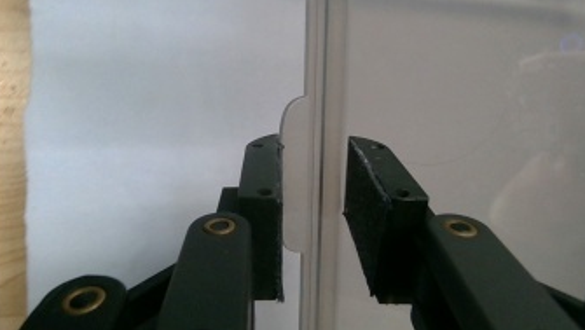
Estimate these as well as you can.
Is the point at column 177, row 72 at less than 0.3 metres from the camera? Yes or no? Yes
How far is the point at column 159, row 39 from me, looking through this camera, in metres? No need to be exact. It's about 0.14 metres away.
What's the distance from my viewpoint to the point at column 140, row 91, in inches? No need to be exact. About 5 inches from the camera.
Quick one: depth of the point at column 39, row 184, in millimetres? Looks like 120 millimetres.
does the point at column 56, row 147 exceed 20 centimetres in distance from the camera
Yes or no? No
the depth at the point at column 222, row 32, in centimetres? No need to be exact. Roughly 15 centimetres from the viewpoint.
